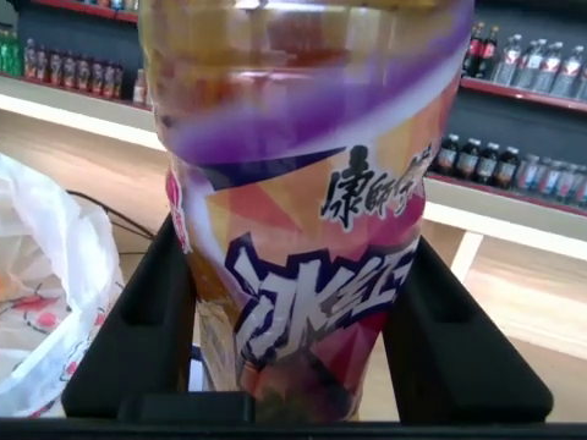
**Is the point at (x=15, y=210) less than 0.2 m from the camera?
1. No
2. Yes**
1

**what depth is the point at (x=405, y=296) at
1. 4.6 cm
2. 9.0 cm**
2

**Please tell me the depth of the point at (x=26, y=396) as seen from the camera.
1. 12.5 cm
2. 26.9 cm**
2

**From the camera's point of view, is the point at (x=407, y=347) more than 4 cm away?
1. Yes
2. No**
1

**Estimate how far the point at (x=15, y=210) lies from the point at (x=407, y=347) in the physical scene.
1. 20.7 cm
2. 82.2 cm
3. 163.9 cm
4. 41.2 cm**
4

